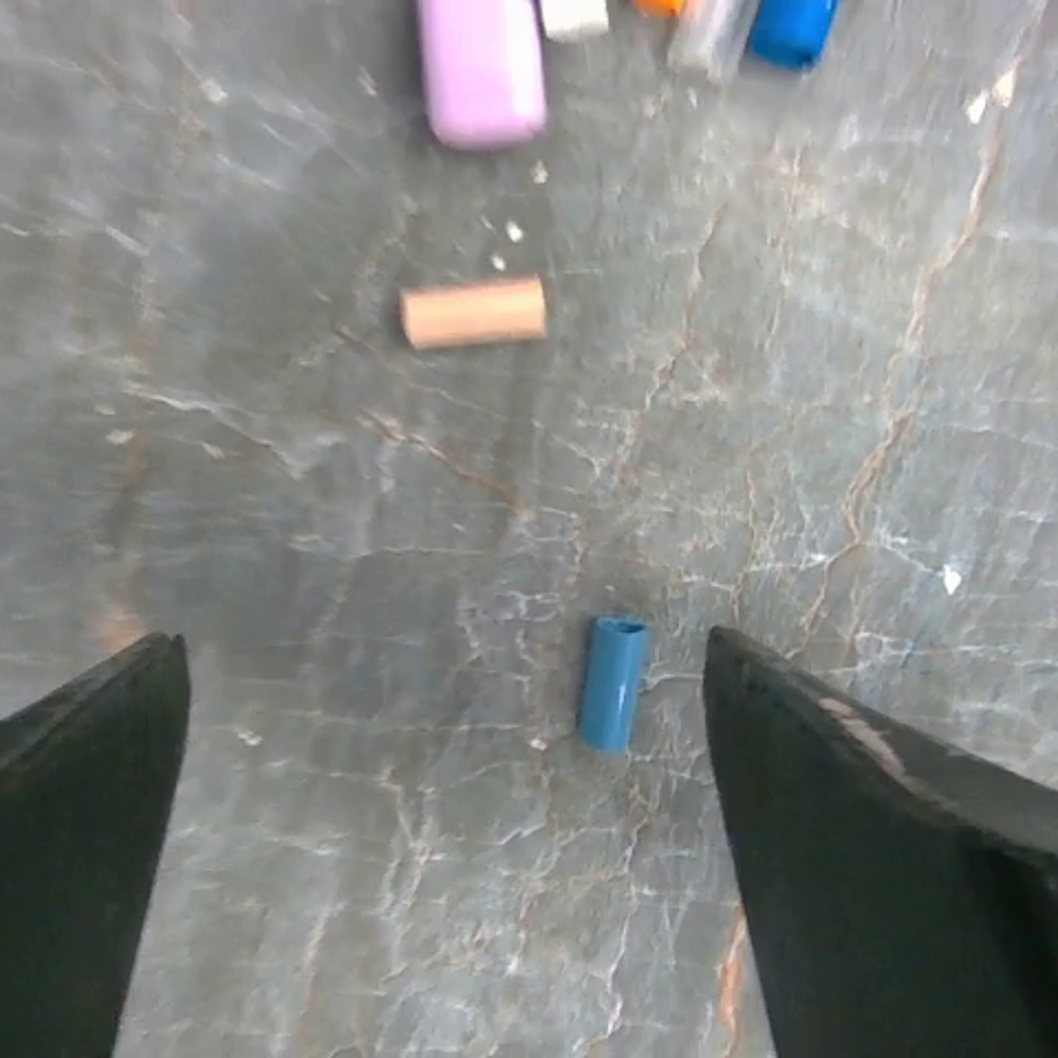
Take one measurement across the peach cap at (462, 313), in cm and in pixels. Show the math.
Real size ≈ 3.1 cm
Edge pixels: (403, 319), (545, 306)
Size in the image = √((545 − 403)² + (319 − 306)²) = 143 px
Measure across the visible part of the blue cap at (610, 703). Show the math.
Real size ≈ 3.1 cm
Edge pixels: (605, 750), (621, 619)
Size in the image = √((621 − 605)² + (750 − 619)²) = 132 px
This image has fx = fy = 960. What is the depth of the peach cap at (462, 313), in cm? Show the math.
Distance from the camera = focal length × real size / size in the image = 960 × 3.1 / 143 = 20.8 cm
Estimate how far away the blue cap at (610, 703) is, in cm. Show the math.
Distance from the camera = focal length × real size / size in the image = 960 × 3.1 / 132 = 22.5 cm
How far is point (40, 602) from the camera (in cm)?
23.1
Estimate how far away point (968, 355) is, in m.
0.22
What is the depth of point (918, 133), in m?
0.21
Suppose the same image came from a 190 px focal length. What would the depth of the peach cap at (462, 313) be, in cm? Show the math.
Distance from the camera = focal length × real size / size in the image = 190 × 3.1 / 143 = 4.1 cm
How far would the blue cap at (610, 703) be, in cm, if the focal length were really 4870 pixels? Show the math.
Distance from the camera = focal length × real size / size in the image = 4870 × 3.1 / 132 = 114.4 cm
